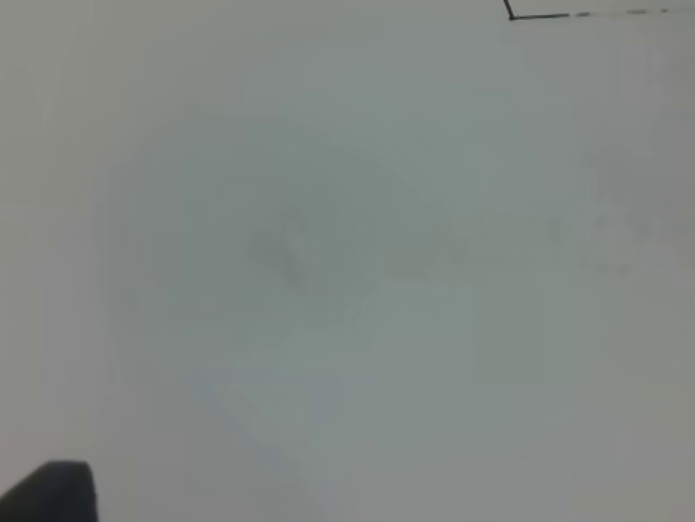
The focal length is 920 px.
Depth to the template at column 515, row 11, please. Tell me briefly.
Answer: Roughly 0.512 m from the viewpoint.
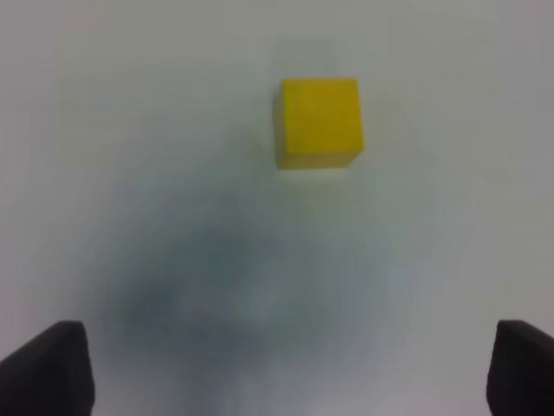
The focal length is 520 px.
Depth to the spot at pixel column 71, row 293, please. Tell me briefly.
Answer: Roughly 0.258 m from the viewpoint.
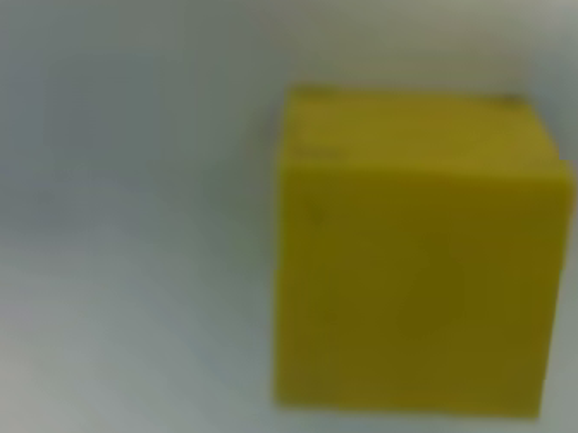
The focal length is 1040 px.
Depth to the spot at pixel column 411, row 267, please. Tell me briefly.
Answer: Roughly 0.136 m from the viewpoint.
